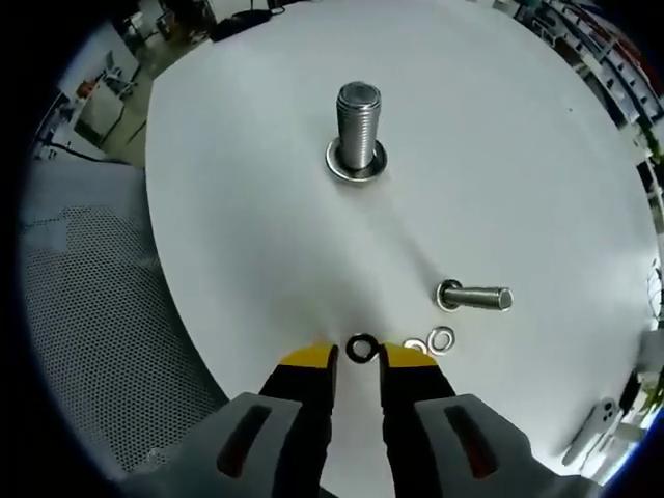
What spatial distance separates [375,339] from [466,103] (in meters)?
0.218

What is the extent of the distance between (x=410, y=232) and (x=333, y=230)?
0.156 feet

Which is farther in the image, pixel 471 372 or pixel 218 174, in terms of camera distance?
pixel 218 174

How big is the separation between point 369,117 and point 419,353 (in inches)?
4.26

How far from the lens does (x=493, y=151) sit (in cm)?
14.5

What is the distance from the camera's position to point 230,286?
12.8cm

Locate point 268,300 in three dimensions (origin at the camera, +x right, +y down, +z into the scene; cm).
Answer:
(-5.0, 3.2, 12.7)

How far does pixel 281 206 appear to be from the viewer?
0.447 feet

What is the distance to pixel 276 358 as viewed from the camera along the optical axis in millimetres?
121

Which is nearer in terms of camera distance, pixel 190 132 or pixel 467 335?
pixel 467 335

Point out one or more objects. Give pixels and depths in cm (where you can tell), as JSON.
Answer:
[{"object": "white handset", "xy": [591, 425]}, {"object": "loose bolt", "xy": [474, 298], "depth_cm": 8.7}, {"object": "upright threaded stud", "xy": [358, 131], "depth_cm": 9.0}, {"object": "round white table", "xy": [249, 238], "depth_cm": 13.3}, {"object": "small black washer", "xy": [361, 348], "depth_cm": 12.3}]

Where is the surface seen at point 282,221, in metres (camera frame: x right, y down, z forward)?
(-0.042, -0.017, 0.135)

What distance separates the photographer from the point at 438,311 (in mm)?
126

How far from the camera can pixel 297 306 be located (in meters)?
0.127

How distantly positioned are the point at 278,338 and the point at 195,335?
6.9 cm

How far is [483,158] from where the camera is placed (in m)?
0.144

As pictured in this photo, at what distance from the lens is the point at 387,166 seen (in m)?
0.141

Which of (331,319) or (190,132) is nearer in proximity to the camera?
(331,319)
